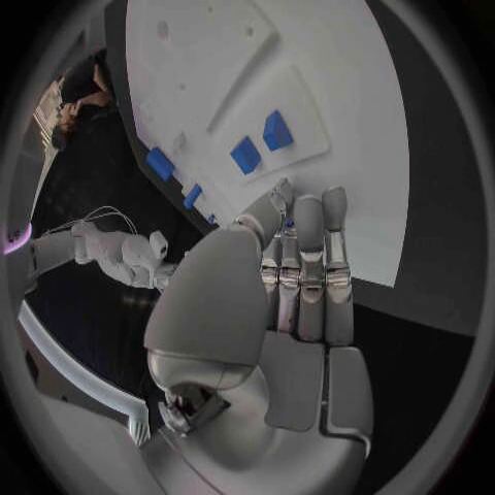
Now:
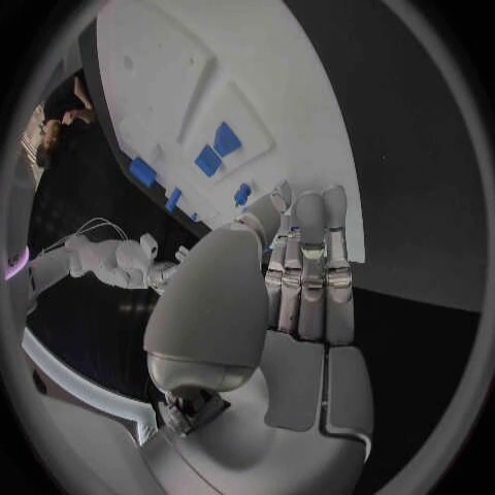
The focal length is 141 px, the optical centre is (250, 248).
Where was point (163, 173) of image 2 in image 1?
[183, 167]
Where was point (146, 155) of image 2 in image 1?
[167, 145]
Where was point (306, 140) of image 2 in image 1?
[366, 150]
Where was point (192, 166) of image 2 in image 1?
[220, 161]
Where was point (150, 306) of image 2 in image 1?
[152, 302]
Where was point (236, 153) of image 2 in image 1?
[286, 150]
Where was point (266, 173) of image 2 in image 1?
[311, 180]
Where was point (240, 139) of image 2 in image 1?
[293, 134]
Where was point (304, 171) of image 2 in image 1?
[355, 184]
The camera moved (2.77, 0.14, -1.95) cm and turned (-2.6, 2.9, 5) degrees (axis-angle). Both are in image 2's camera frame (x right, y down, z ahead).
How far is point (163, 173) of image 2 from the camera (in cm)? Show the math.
Same point in image 1: (183, 167)
Lens distortion: too large to triangulate
Depth ~ 24.8 cm
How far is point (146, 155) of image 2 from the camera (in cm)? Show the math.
Same point in image 1: (167, 145)
Lens distortion: too large to triangulate
Depth ~ 20.6 cm
